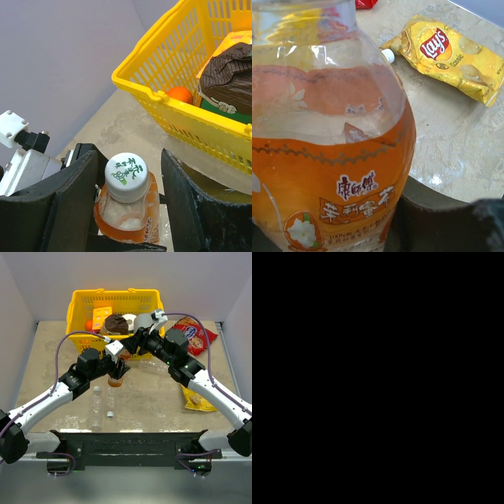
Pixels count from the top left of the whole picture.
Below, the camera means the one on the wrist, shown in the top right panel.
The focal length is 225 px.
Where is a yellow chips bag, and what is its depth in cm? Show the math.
Pixel: (450, 56)
Opposite edges: (402, 31), (500, 86)
Size in the image = √((500 - 402)² + (86 - 31)²) = 112 px
True size ≈ 21.8 cm
Depth = focal length · true size / size in the image = 225 · 21.8 / 112 = 43.8 cm
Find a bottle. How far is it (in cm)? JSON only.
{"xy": [312, 166], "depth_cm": 5.3}
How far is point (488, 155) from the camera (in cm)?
39.9
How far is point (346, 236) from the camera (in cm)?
5.9
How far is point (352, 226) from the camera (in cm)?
5.8
